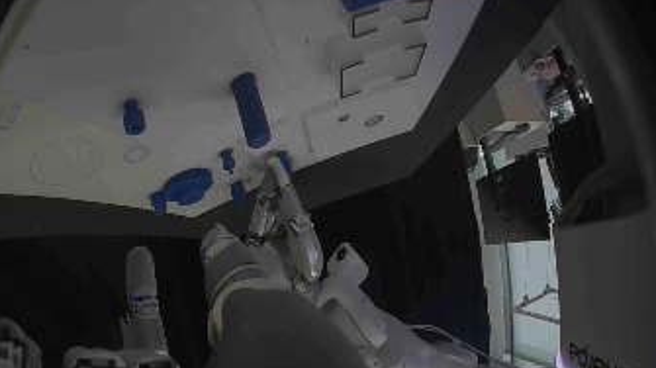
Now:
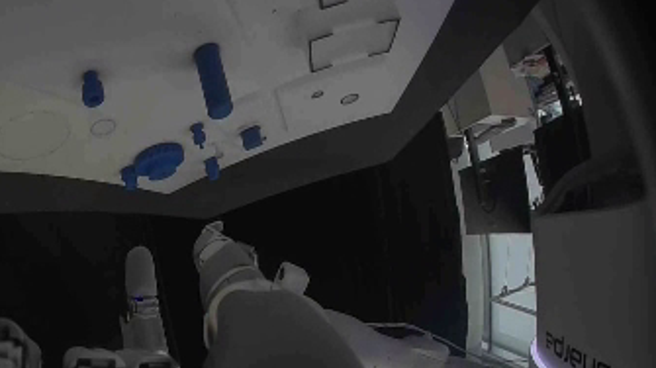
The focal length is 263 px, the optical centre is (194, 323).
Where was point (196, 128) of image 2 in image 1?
[226, 153]
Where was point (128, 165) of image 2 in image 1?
[157, 190]
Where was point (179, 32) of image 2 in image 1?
[219, 63]
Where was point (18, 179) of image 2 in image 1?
[50, 203]
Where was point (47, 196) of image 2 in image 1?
[77, 221]
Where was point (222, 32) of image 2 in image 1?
[259, 62]
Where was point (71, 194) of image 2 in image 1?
[100, 219]
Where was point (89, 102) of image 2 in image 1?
[130, 131]
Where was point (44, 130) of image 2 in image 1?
[79, 156]
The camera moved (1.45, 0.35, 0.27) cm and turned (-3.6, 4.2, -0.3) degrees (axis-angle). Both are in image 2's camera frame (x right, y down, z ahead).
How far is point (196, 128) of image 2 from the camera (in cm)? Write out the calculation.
In image 1: (226, 153)
Lens distortion: too large to triangulate
Depth by eye ≈ 24.8 cm
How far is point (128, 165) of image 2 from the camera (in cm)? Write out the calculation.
In image 1: (157, 190)
Lens distortion: too large to triangulate
Depth by eye ≈ 29.3 cm
